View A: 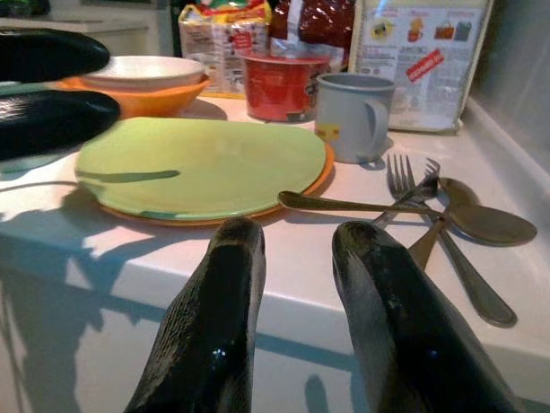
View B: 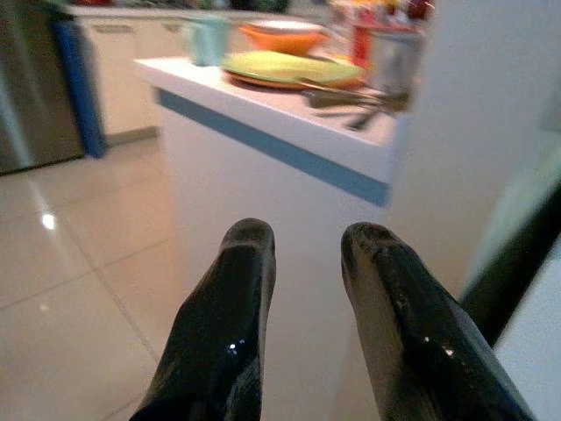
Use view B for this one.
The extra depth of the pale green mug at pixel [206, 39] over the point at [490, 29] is 40.2 centimetres.
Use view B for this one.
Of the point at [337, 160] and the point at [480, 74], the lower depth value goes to the point at [480, 74].
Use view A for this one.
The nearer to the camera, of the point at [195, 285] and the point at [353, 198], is the point at [195, 285].
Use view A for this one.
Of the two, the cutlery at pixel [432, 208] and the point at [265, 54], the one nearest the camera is the cutlery at pixel [432, 208].
